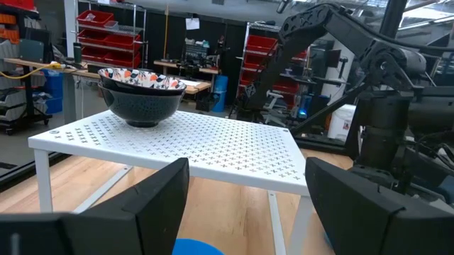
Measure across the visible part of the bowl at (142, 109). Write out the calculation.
Physical span ~ 8.8 cm
Edges: (107, 105), (173, 112)
Apparent span = sqrt((173 - 107)**2 + (112 - 105)**2) = 66 px
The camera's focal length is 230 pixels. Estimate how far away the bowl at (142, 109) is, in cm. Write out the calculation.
Depth = focal length * physical span / apparent span = 230 * 8.8 / 66 = 30.7 cm
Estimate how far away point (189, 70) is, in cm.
322.3
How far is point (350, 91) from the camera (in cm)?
71.8
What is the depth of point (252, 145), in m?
0.32
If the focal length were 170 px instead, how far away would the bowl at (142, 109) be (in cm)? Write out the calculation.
Depth = focal length * physical span / apparent span = 170 * 8.8 / 66 = 22.7 cm
